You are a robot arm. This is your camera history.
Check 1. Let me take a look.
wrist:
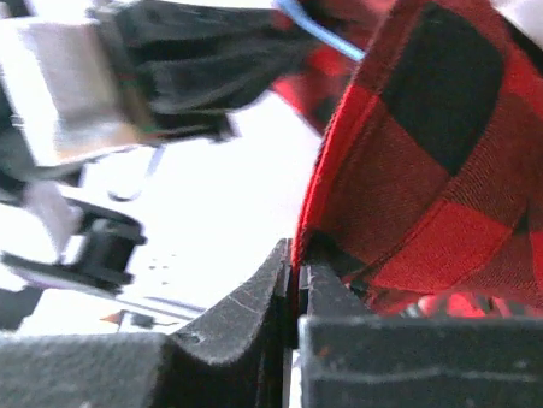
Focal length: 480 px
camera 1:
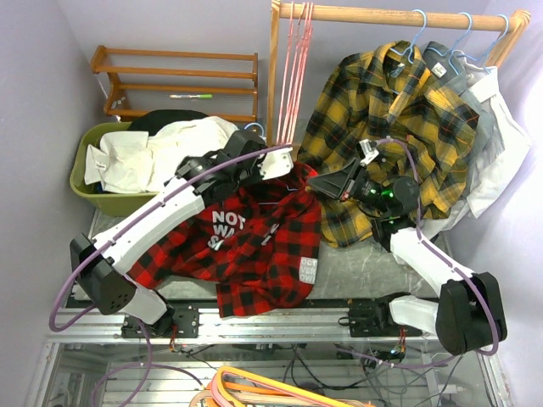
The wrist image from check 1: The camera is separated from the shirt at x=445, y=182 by sixteen centimetres.
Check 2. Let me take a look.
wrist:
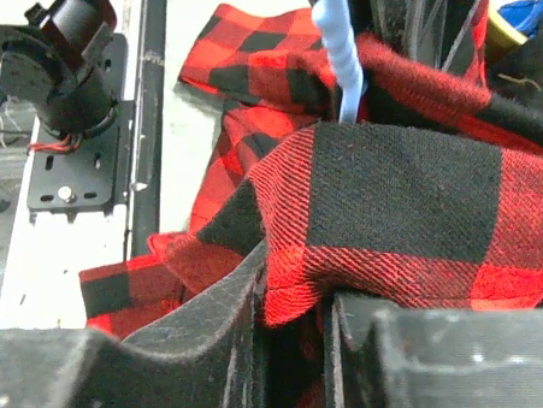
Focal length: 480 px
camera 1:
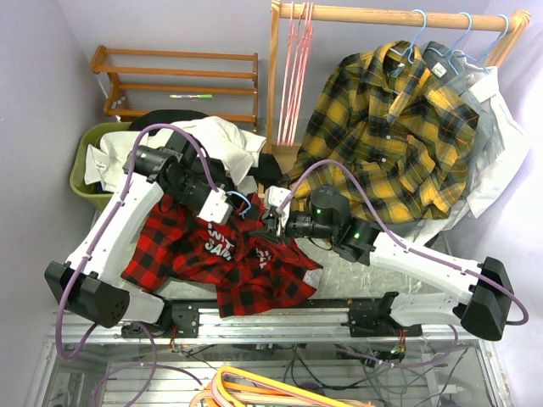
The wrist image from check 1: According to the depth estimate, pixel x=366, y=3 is twenty-six centimetres from the camera.
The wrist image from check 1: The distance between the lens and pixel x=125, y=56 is twenty-one centimetres.
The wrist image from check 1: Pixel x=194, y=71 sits twenty-three centimetres from the camera.
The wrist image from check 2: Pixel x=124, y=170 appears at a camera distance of forty-four centimetres.
